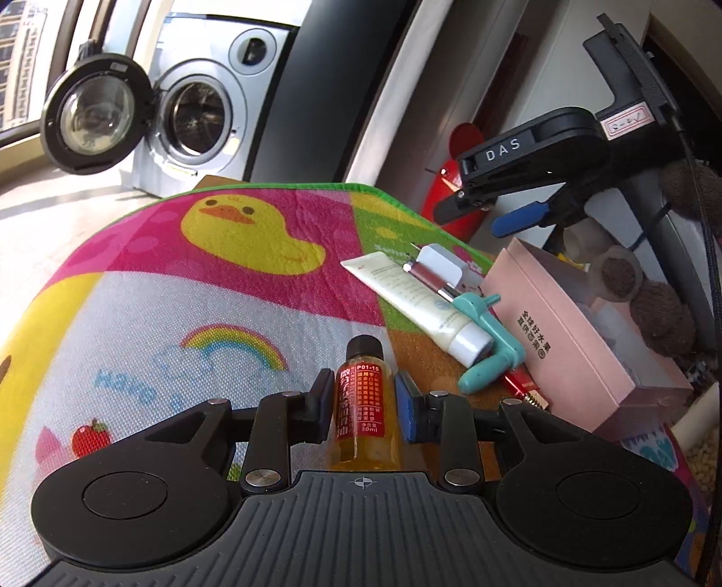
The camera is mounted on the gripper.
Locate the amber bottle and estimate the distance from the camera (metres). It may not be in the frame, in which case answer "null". (367, 416), 0.127 metres
